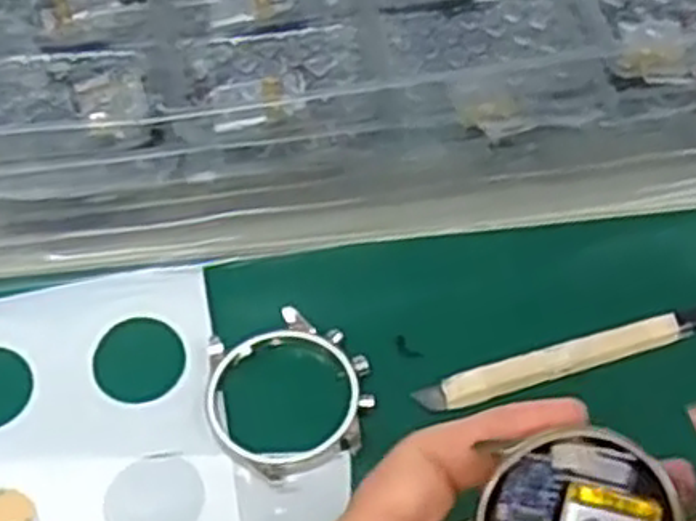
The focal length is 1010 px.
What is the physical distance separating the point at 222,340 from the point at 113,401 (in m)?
0.04

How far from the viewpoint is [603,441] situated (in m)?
0.22

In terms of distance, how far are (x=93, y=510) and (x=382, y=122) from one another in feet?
0.50

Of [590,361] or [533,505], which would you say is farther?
[590,361]

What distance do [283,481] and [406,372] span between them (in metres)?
0.05

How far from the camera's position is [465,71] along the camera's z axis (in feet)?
1.10

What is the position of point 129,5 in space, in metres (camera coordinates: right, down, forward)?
(-0.080, -0.093, 0.373)

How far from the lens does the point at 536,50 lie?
0.34 metres

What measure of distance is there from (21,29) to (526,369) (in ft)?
0.70

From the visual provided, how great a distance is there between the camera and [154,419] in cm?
30.5

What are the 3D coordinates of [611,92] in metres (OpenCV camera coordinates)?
(0.089, -0.057, 0.337)

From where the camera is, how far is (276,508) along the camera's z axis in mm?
284

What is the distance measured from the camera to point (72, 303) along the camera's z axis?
328 mm

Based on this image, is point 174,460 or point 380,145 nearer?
point 174,460

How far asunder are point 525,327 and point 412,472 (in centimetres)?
11.1

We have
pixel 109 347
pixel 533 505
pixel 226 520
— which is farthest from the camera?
pixel 109 347

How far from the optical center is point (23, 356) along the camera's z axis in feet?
1.04

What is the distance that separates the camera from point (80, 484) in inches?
11.55

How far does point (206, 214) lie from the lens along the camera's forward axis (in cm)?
34.3

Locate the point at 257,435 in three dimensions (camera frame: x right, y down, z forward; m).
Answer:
(-0.027, 0.052, 0.298)

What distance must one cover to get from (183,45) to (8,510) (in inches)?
6.48

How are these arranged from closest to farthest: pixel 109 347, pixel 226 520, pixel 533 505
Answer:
pixel 533 505 → pixel 226 520 → pixel 109 347

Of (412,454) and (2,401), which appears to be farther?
(2,401)
